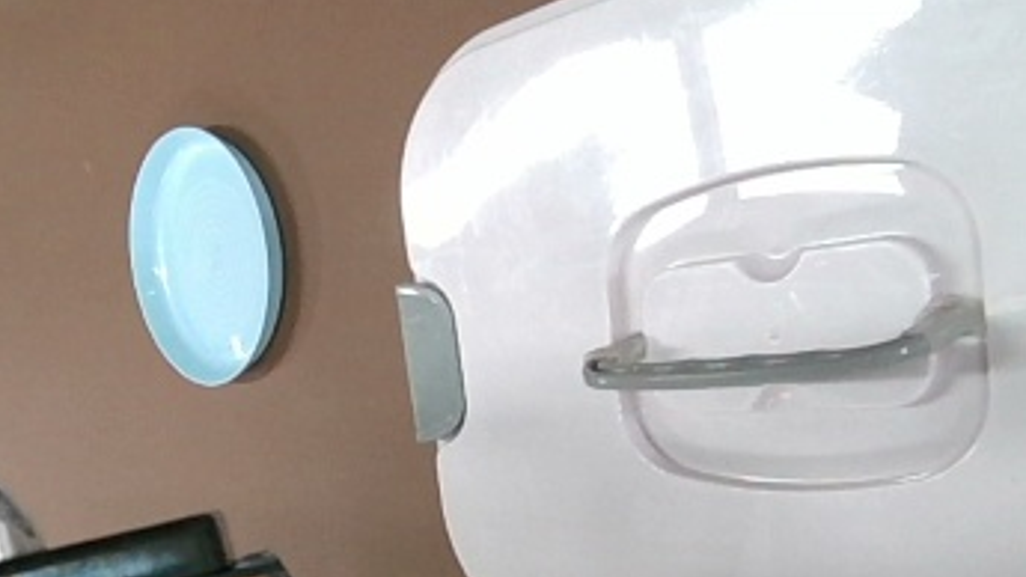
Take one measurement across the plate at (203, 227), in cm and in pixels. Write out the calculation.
Physical size ~ 18.3 cm
Edges: (208, 135), (208, 385)
Apparent size = 385 - 135 = 250 px
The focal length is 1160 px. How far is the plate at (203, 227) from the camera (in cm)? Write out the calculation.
Distance = focal length * physical size / apparent size = 1160 * 18.3 / 250 = 84.9 cm
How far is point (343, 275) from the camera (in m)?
0.75
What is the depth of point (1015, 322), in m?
0.30
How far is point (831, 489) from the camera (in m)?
0.35
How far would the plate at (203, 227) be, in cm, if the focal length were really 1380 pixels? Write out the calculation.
Distance = focal length * physical size / apparent size = 1380 * 18.3 / 250 = 101.0 cm
